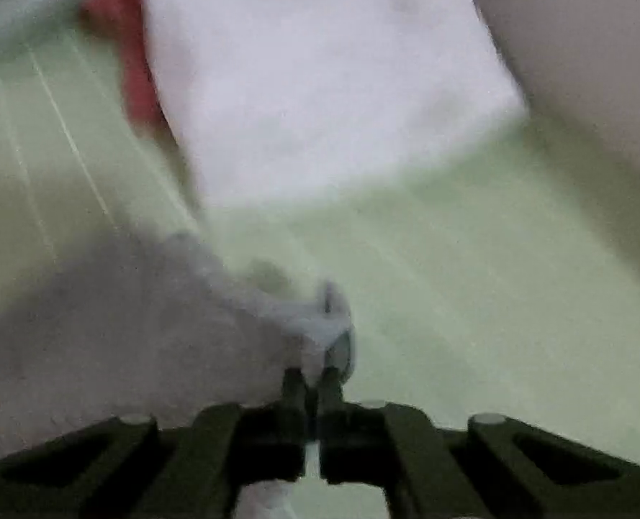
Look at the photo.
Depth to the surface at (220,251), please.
0.272 m

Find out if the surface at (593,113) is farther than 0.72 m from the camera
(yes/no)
no

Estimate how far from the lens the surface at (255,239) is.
0.281 m

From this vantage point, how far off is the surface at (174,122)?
0.276 m

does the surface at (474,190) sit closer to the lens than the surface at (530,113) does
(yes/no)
yes

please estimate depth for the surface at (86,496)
0.061 m

